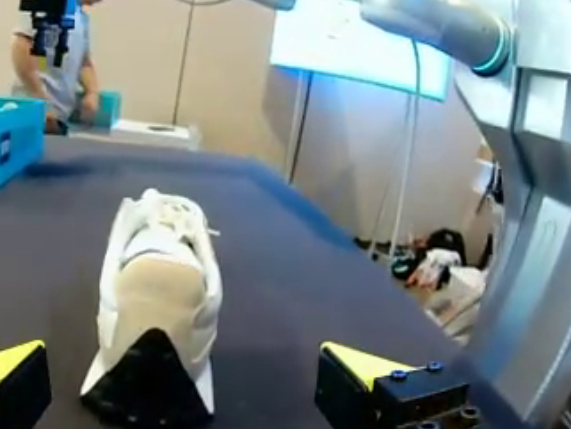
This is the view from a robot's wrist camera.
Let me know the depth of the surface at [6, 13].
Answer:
1902 millimeters.
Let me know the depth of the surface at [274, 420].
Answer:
256 millimeters.
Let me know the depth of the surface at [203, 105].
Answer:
2311 millimeters.
